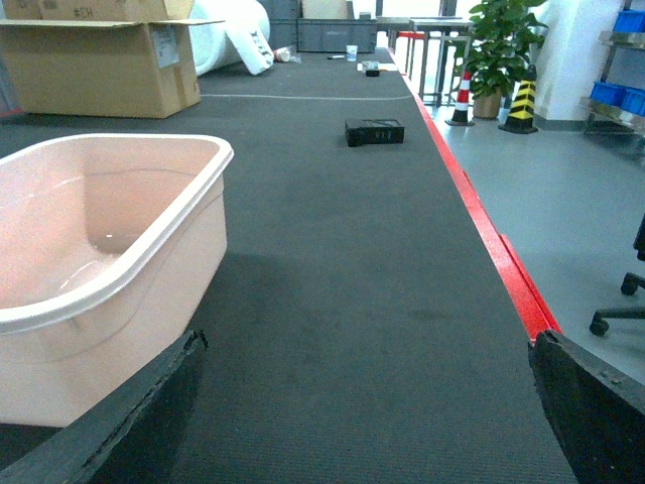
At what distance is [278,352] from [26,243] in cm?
30.1

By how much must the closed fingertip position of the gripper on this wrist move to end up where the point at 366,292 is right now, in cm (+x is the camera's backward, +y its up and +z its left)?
(-37.0, -2.5, -3.4)

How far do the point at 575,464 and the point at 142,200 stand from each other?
52.6cm

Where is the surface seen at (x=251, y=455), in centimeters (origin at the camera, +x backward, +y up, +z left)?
(-30.4, -15.5, 5.9)

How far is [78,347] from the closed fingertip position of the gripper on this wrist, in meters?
0.223

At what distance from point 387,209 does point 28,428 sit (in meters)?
0.529

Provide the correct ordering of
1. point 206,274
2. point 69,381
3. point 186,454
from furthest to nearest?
point 206,274, point 186,454, point 69,381

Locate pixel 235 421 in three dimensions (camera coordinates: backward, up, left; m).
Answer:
(-0.328, -0.139, 0.077)

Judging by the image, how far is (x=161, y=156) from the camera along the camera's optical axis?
0.486 meters

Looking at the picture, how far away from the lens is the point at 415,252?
1.813 feet

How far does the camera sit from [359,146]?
37.71 inches

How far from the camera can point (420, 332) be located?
16.33 inches

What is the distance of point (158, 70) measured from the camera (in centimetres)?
112.4

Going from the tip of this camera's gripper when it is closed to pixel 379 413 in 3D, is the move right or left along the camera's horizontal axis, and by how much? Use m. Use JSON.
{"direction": "right", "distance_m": 0.032}

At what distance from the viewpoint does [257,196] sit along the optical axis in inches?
28.12

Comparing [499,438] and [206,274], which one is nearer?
[499,438]

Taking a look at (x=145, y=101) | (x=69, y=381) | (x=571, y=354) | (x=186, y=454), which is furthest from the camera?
(x=145, y=101)

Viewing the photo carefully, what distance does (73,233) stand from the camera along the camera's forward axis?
49.8cm

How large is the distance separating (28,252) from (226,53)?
5.687 feet

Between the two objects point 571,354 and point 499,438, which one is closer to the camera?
point 571,354

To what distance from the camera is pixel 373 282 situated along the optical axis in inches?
19.26

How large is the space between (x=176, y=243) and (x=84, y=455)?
297 millimetres

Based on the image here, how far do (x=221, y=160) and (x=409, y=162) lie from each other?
0.548m

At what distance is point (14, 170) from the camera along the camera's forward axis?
42.2cm

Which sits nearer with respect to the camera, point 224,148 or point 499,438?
point 499,438

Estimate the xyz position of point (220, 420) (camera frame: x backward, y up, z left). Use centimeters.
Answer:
(-32.9, -13.9, 8.9)

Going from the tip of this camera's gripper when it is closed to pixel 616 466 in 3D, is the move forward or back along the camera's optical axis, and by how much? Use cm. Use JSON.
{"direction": "back", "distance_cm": 2.7}
